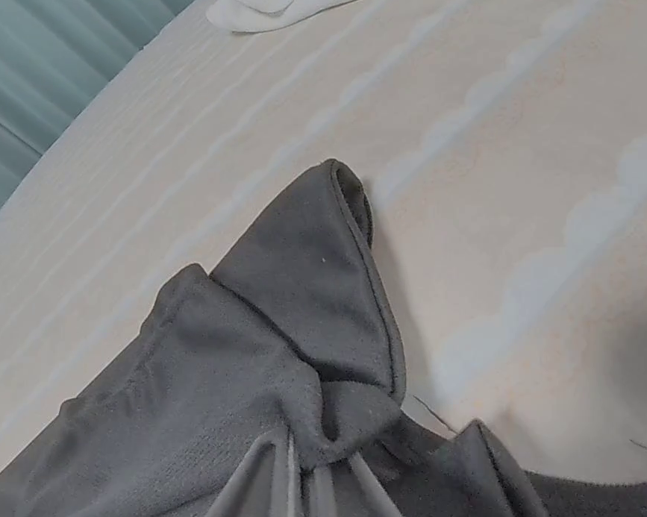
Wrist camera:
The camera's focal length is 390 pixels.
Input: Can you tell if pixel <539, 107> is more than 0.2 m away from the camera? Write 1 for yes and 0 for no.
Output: 0
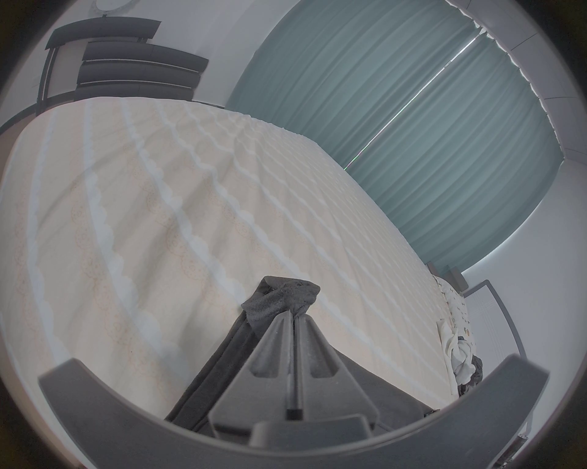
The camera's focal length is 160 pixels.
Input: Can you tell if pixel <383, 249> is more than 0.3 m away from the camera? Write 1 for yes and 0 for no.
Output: 1
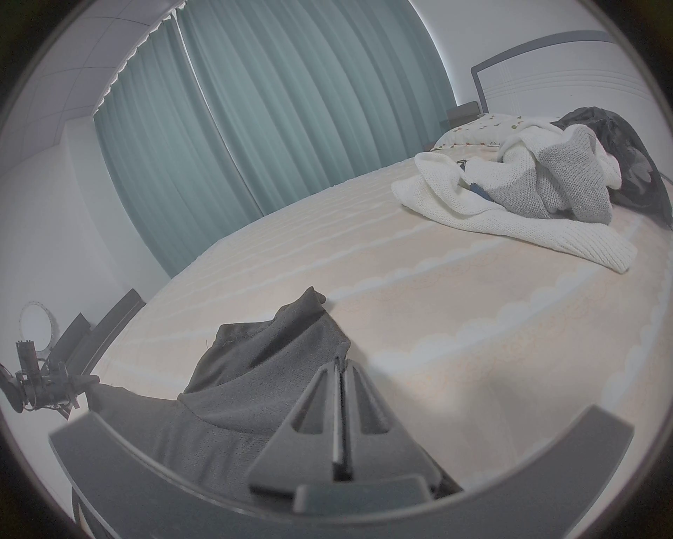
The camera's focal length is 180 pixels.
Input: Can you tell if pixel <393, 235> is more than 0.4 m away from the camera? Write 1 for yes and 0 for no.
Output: 0
